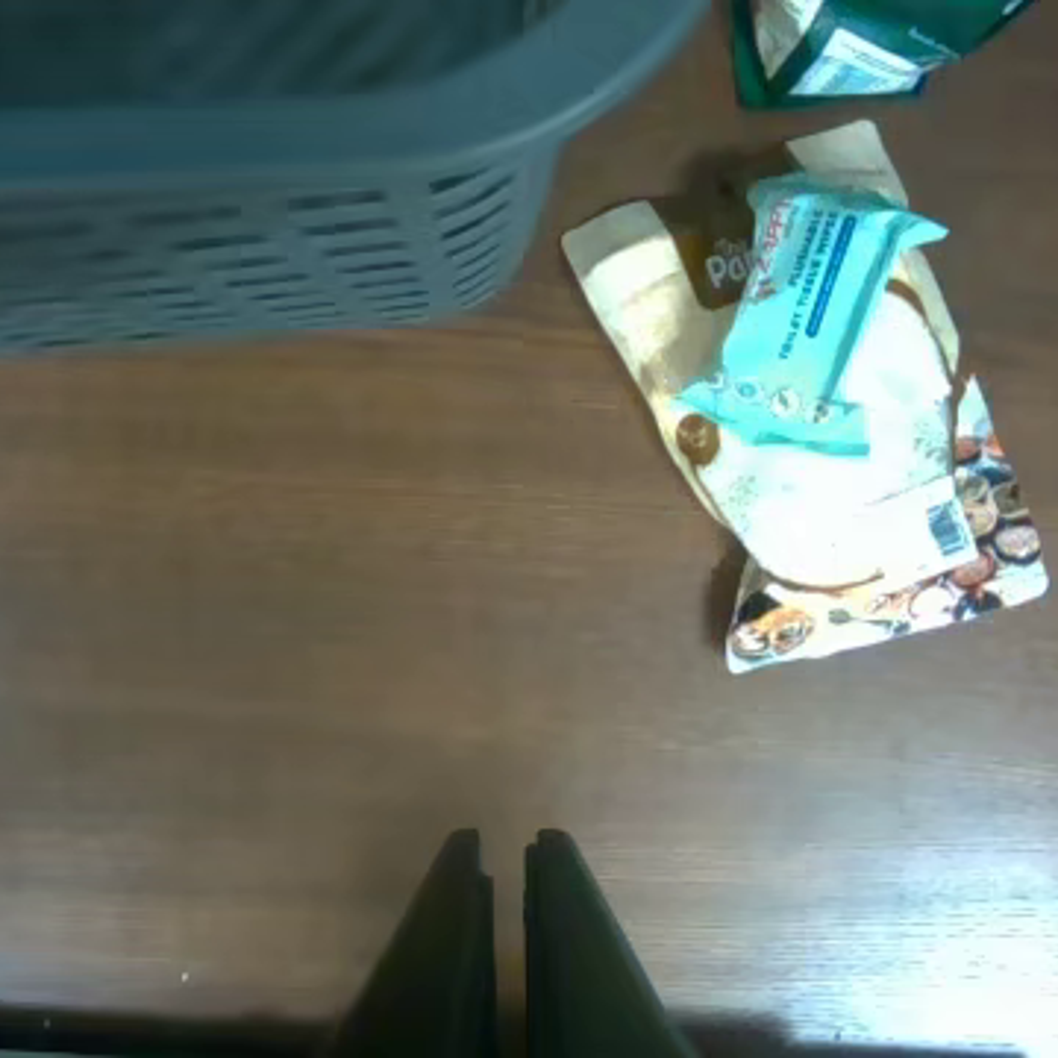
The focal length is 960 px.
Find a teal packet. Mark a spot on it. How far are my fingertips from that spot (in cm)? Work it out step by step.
Where the fingertips would meet: pixel (512, 876), depth ≈ 9.5 cm
Teal packet: pixel (833, 236), depth ≈ 37.4 cm
Ahead = object depth - fingertip depth = 37.4 - 9.5 = 27.9 cm
Right of the fingertips ≈ 12.5 cm
Down from the fingertips ≈ -14.8 cm
Straight-line distance = √(ahead² + right² + down²) = √(27.9² + 12.5² + (-14.8)²) = 34.0 cm
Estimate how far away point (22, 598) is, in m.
0.442
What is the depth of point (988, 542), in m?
0.426
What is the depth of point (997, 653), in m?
0.429
